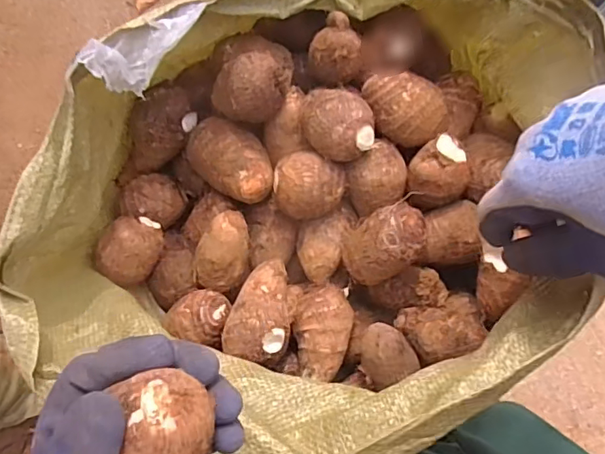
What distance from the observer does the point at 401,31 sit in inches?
18.46

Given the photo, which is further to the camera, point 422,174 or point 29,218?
point 422,174

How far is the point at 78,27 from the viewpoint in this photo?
4.369 feet

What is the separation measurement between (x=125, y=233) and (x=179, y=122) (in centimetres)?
10.5

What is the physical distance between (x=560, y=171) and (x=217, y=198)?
0.28 m

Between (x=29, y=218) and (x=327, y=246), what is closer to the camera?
(x=29, y=218)

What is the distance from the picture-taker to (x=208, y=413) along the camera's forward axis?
0.681ft

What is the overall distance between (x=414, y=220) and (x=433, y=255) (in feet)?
0.17

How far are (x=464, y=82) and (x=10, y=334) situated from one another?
1.321 feet

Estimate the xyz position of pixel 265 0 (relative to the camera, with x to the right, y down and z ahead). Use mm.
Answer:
(-30, -177, 399)

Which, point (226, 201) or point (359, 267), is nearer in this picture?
point (359, 267)

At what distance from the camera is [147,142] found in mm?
439

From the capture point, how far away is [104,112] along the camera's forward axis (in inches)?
15.36

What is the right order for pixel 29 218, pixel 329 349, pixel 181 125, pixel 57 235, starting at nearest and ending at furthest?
pixel 29 218 < pixel 57 235 < pixel 329 349 < pixel 181 125

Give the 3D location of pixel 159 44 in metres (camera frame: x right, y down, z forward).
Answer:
(-0.093, -0.119, 0.328)

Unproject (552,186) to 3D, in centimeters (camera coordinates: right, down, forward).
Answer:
(11.5, -1.9, 24.4)

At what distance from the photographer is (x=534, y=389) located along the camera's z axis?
47.26 inches

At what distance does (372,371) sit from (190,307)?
149 millimetres

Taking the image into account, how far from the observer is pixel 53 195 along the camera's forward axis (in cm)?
31.5

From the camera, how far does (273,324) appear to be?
385mm

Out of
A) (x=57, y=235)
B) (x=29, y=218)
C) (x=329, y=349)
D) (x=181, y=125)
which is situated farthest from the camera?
(x=181, y=125)

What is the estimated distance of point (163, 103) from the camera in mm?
425

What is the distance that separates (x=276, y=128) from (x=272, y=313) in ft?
0.51
